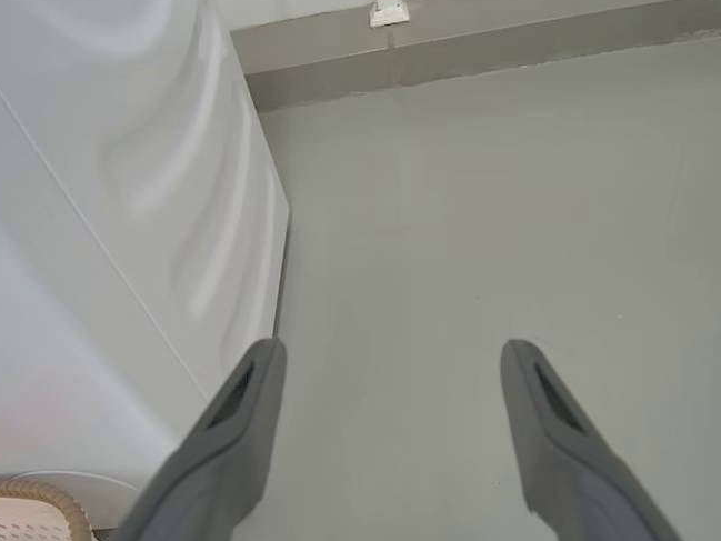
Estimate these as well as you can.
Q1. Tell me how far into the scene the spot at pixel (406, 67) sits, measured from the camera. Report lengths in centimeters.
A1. About 103.8 centimeters

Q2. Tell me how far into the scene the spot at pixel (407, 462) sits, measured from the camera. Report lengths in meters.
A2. About 0.495 meters

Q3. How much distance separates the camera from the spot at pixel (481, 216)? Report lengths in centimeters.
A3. About 74.0 centimeters

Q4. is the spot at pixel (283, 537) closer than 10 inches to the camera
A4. No

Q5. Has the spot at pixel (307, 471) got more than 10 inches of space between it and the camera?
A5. Yes

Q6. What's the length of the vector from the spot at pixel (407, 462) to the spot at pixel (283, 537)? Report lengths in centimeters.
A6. About 12.8 centimeters

